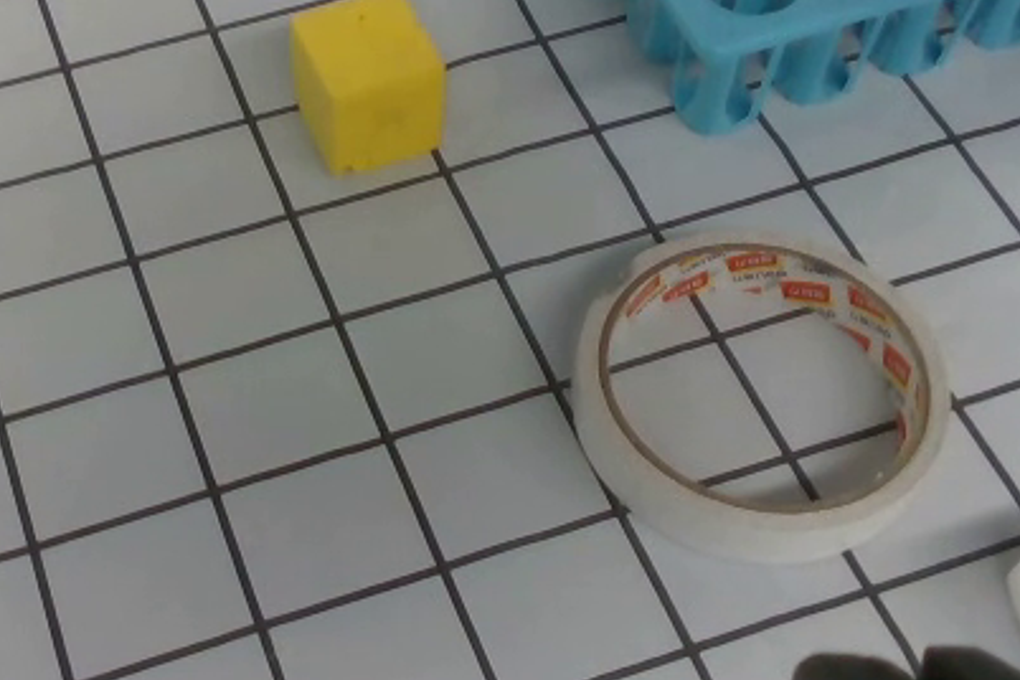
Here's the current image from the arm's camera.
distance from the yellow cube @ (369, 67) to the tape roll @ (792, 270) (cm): 13.2
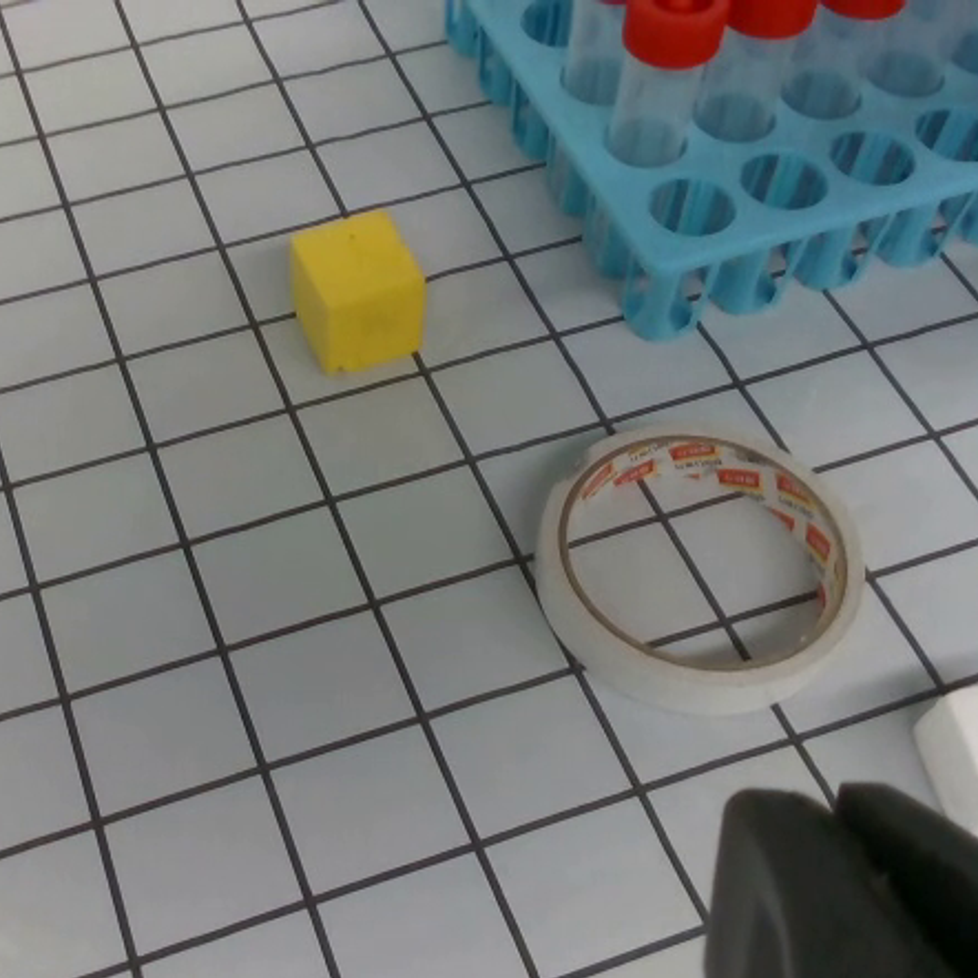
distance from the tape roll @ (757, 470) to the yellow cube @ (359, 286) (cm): 14.0
